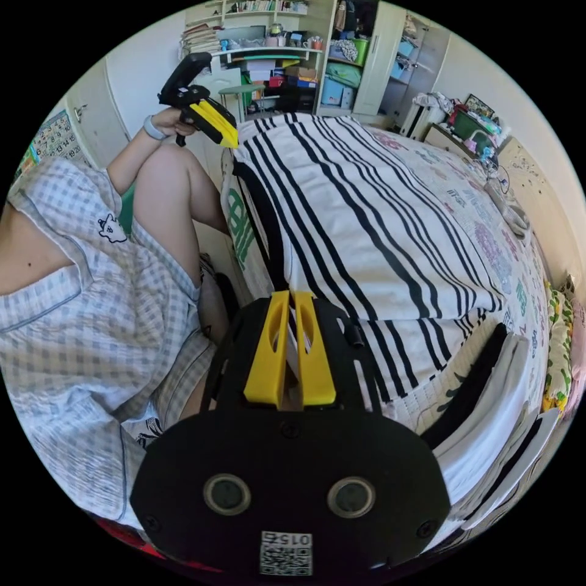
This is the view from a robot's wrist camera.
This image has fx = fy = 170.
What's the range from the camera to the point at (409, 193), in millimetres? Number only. 254
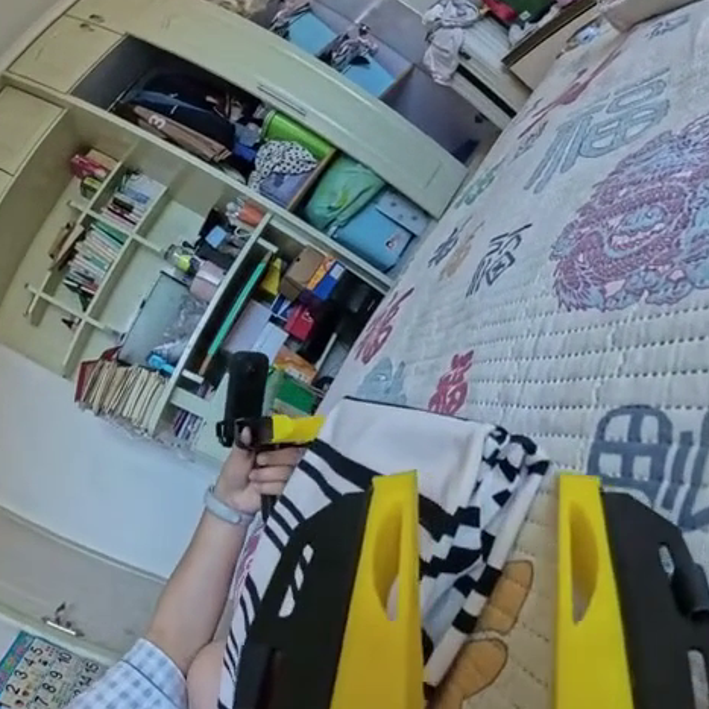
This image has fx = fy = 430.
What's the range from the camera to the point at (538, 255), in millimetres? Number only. 289
